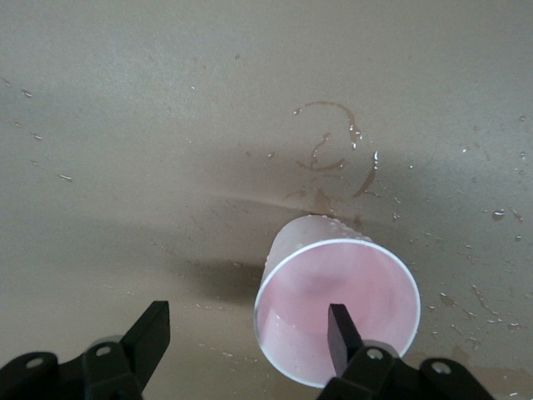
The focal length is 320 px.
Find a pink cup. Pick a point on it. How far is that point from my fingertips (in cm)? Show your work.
Where the fingertips would meet: pixel (248, 325), depth: about 16.4 cm
Pink cup: pixel (321, 264), depth: about 22.1 cm
Forward = object depth - fingertip depth = 22.1 - 16.4 = 5.7 cm
Right of the fingertips: about 4.6 cm
Down from the fingertips: about -2.1 cm
Total distance = sqrt(forward^2 + right^2 + down^2) = sqrt(5.7^2 + 4.6^2 + (-2.1)^2) = 7.6 cm
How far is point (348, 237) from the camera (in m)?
0.143
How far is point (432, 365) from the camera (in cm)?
10.2
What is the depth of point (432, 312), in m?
0.242
